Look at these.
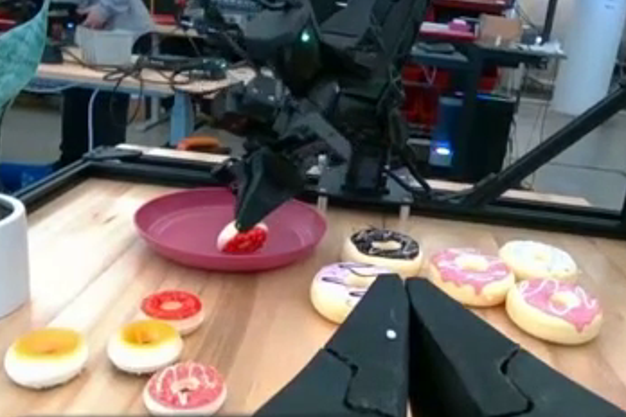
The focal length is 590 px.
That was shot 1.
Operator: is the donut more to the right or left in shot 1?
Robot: right
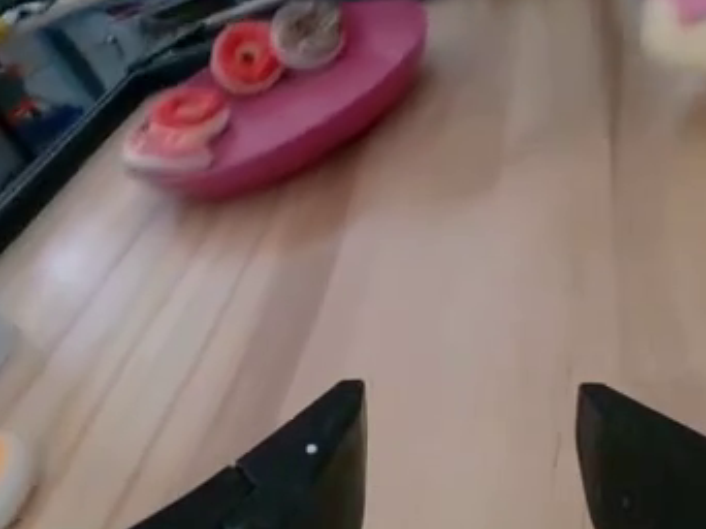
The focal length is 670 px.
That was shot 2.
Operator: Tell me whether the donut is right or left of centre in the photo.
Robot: left
